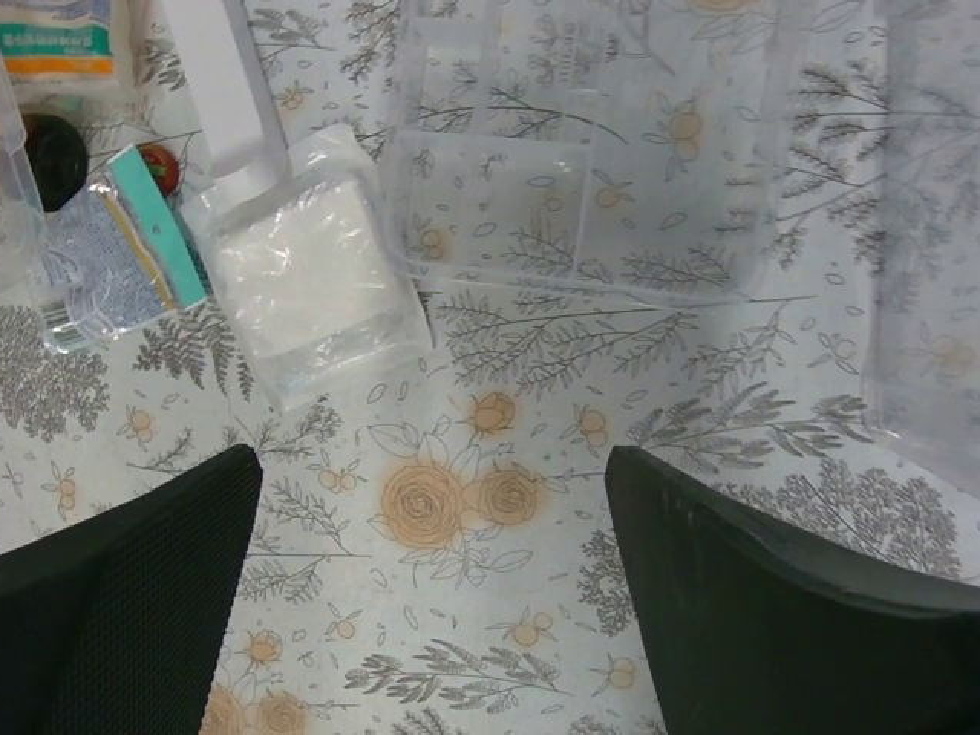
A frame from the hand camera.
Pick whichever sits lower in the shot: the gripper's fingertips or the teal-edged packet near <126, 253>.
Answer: The gripper's fingertips.
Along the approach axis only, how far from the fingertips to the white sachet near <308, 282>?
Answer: 14.0 cm.
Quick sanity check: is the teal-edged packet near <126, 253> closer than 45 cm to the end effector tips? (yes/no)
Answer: Yes.
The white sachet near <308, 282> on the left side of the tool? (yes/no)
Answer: Yes.
